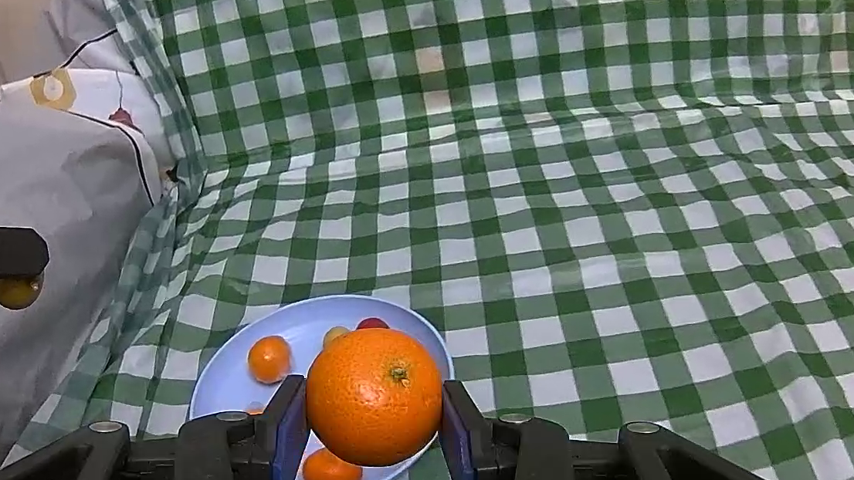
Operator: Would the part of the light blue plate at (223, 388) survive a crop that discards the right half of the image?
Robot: Yes.
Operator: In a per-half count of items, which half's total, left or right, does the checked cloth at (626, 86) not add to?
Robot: Left.
